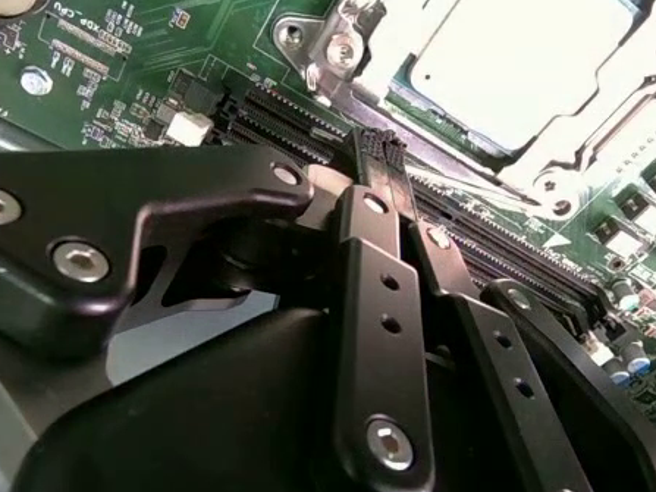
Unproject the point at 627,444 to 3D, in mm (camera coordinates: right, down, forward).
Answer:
(52, 34, 98)

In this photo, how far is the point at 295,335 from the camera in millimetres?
88

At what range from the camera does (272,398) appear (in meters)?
0.07

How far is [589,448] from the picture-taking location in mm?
103

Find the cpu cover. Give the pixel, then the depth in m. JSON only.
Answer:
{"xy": [364, 5], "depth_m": 0.139}

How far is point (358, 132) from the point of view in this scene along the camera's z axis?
152 mm

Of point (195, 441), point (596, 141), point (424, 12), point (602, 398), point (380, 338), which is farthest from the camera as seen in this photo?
point (596, 141)

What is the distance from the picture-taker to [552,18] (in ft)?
0.45

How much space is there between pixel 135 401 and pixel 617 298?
0.17 metres

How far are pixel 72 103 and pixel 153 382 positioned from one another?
0.384 ft

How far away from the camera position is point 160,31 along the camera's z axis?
14.9cm

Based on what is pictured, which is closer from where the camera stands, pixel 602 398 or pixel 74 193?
pixel 74 193

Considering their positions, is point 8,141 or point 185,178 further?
point 8,141

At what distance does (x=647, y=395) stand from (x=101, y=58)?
0.23 meters

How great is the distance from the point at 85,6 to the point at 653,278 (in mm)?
188

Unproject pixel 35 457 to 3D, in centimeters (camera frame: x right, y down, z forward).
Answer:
(-3.0, 2.2, 5.8)

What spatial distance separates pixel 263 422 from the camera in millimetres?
71

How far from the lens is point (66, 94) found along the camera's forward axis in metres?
0.16
